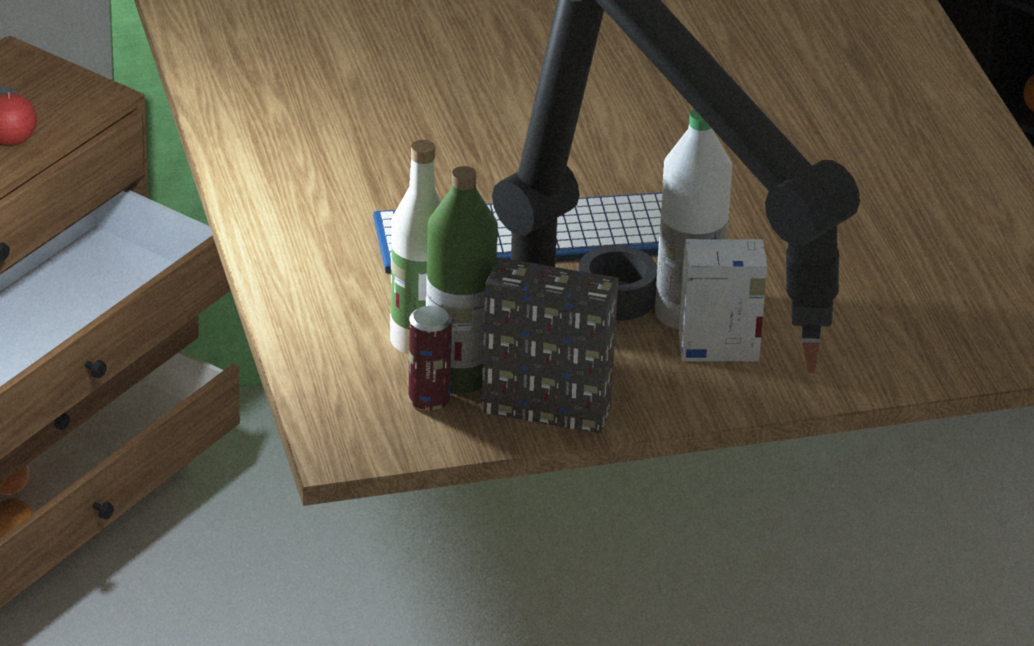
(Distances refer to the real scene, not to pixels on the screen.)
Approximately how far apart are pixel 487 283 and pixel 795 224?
17.80 inches

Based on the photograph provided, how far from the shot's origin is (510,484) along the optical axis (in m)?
6.231

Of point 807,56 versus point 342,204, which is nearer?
point 342,204

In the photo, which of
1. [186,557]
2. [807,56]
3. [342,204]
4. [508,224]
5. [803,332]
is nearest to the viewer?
[803,332]

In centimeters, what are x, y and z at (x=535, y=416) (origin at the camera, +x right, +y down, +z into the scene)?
(2.3, 11.8, 488.6)

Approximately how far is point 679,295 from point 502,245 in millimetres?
286

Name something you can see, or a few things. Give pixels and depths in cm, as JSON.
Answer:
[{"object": "bottle", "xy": [690, 208], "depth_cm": 494.6}]

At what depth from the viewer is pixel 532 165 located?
488.1cm

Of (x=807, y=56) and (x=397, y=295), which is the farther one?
(x=807, y=56)

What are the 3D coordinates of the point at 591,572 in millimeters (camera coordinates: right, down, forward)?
(117, 393, 6059)

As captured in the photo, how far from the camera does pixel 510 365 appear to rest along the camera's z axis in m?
4.848

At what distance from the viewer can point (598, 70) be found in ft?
18.256

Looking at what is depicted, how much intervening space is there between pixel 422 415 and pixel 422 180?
29.9 centimetres

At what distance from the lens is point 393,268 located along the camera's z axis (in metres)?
4.946

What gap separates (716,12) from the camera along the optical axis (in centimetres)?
570.3

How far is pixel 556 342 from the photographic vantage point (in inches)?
189.36

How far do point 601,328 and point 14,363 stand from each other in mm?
1305

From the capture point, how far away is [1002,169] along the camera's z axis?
5.388m
